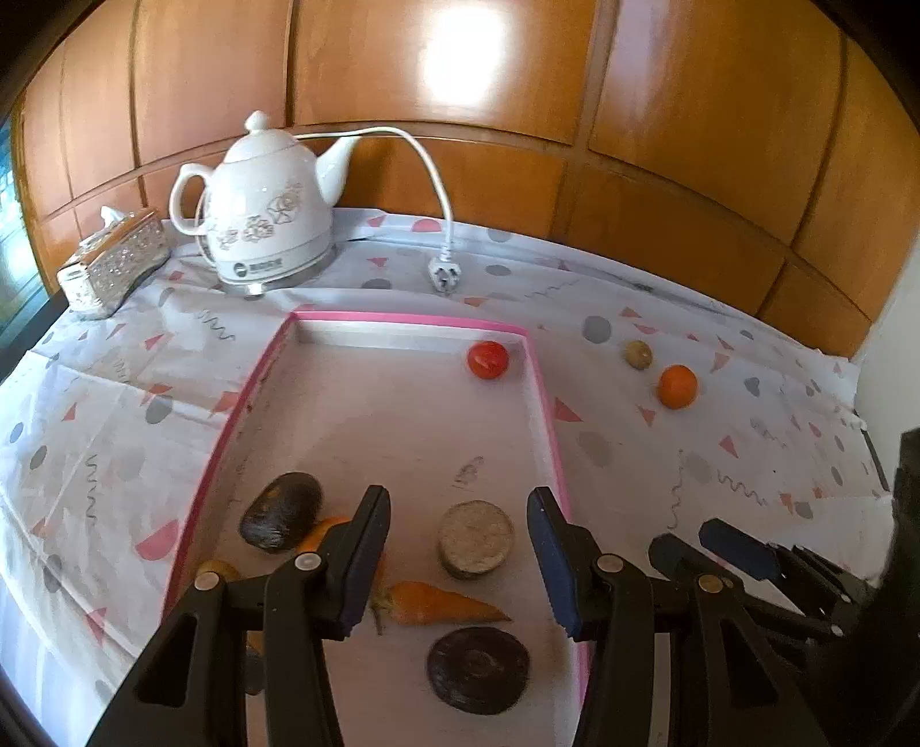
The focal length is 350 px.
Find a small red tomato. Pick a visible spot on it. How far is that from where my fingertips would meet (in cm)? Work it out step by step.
Where the fingertips would meet: pixel (455, 492), depth: about 13.1 cm
Small red tomato: pixel (487, 359), depth: about 24.6 cm
Ahead = object depth - fingertip depth = 24.6 - 13.1 = 11.5 cm
Right of the fingertips: about 2.2 cm
Down from the fingertips: about -6.3 cm
Straight-line distance = sqrt(ahead^2 + right^2 + down^2) = sqrt(11.5^2 + 2.2^2 + (-6.3)^2) = 13.3 cm
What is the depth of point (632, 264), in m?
0.423
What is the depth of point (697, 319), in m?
0.385
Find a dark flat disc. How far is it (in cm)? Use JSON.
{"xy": [479, 669], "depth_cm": 11.2}
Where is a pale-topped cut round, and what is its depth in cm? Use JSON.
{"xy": [475, 538], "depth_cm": 15.0}
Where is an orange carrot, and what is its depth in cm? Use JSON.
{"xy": [442, 603], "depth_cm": 13.8}
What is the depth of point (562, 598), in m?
0.074
